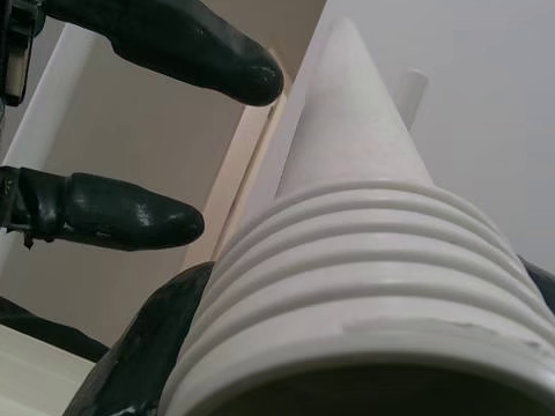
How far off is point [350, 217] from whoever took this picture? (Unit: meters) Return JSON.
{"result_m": 0.06}
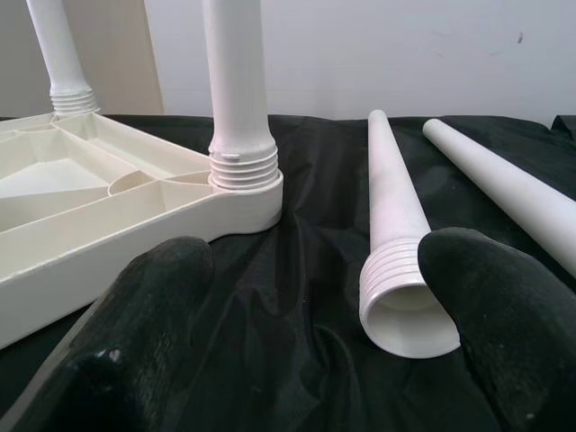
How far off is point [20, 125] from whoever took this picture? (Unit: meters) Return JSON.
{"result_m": 0.40}
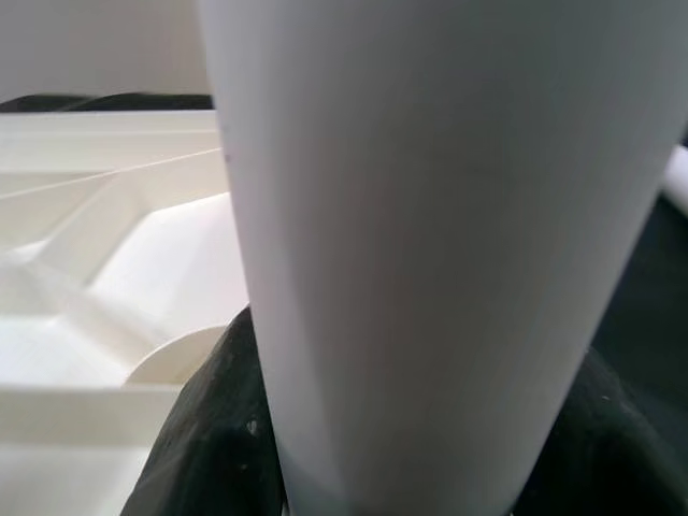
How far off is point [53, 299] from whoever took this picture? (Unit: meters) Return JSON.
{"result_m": 0.23}
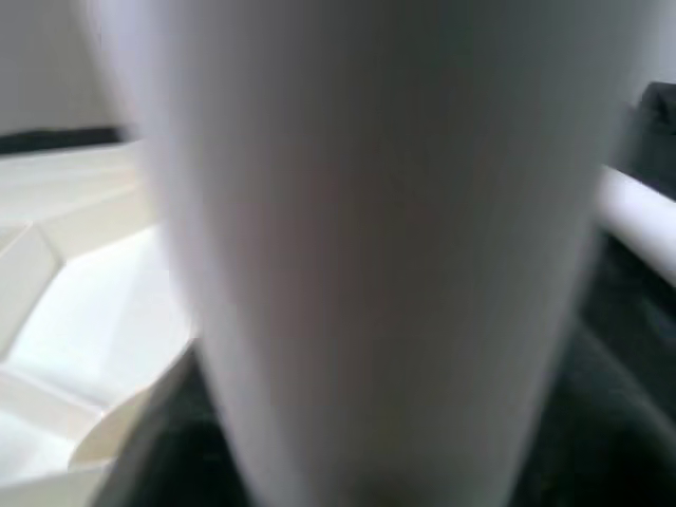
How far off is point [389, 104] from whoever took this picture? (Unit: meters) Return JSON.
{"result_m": 0.04}
